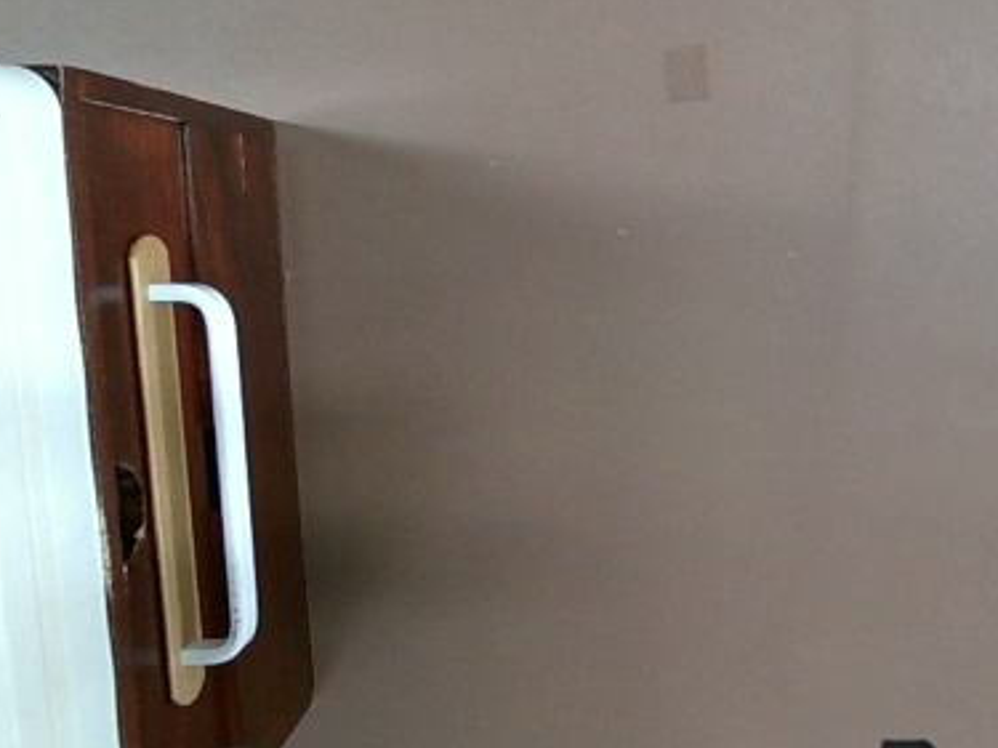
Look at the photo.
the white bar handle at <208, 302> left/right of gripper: left
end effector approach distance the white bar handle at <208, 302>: 28.3 centimetres
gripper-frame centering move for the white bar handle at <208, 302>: left 17.1 centimetres; up 4.0 centimetres
